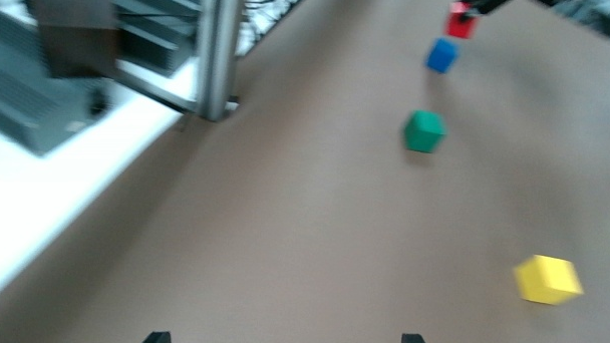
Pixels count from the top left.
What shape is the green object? It is shaped like a cube.
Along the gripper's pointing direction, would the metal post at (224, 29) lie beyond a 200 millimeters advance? Yes.
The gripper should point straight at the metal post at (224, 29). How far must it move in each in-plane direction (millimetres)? 91 millimeters left and 226 millimeters up, then it's aligned.
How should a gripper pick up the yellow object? Close the jaws gently on two opposite sides and lift it straight up.
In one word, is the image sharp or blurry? Blurry
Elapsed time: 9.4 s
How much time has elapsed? 9.4 seconds
